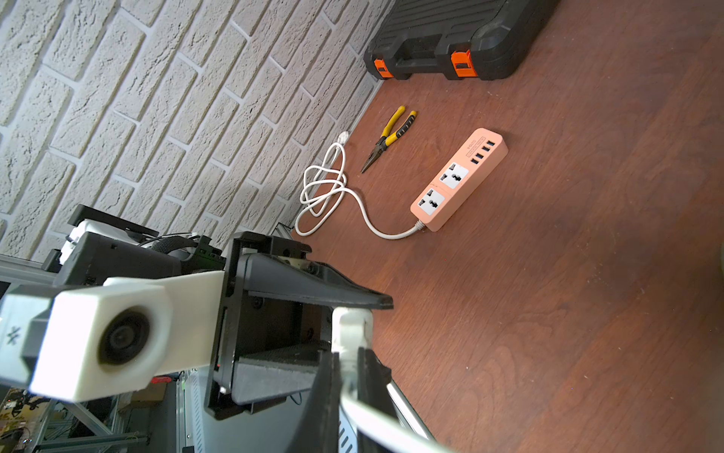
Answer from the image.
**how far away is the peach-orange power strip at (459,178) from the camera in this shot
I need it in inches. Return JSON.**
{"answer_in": 15.2}

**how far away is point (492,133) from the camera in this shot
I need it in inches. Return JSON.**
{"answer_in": 14.7}

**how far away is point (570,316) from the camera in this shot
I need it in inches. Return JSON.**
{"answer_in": 10.6}

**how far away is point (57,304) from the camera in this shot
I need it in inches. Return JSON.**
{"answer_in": 3.8}

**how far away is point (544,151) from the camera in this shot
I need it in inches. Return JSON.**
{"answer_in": 13.6}

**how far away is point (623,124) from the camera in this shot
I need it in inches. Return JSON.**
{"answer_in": 11.7}

